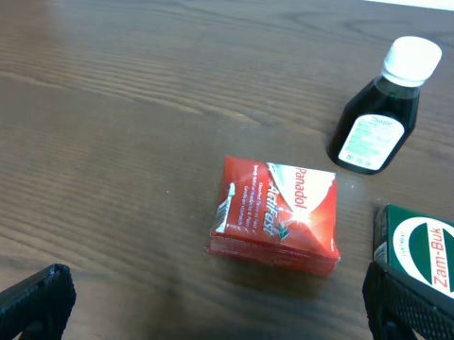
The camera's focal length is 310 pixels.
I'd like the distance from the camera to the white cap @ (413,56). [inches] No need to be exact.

about 8 in

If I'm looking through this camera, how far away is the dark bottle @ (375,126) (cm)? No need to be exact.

about 23 cm

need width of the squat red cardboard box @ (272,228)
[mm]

about 79 mm

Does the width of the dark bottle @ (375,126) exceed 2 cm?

yes

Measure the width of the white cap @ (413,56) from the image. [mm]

about 30 mm

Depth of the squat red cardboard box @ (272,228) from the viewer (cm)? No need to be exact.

about 20 cm

